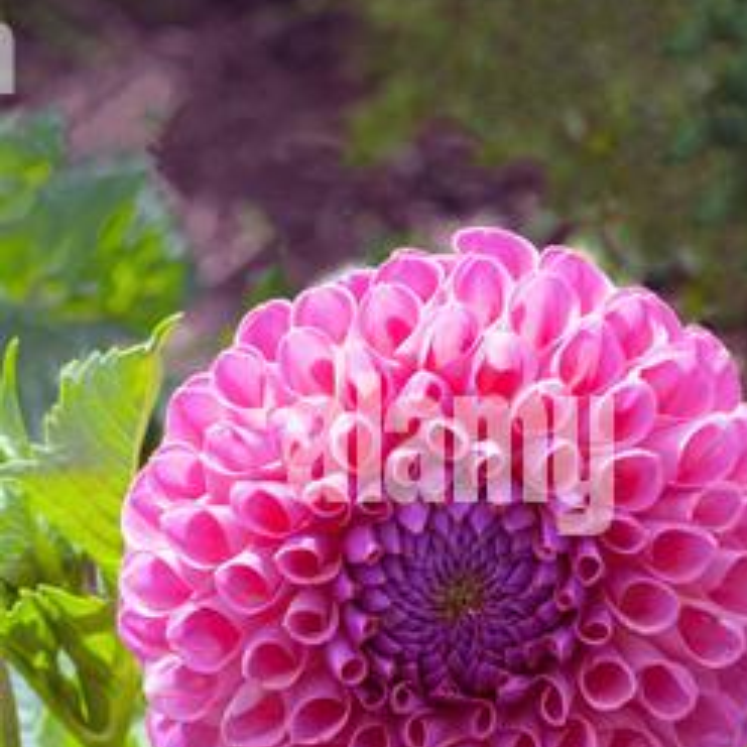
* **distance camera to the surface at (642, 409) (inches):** 20.9
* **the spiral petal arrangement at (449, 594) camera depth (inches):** 21.2
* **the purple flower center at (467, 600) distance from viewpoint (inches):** 21.2
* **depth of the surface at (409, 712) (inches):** 21.1
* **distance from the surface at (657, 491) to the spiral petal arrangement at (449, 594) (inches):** 1.3
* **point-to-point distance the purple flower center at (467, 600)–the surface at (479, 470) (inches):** 0.8
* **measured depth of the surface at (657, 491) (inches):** 20.9
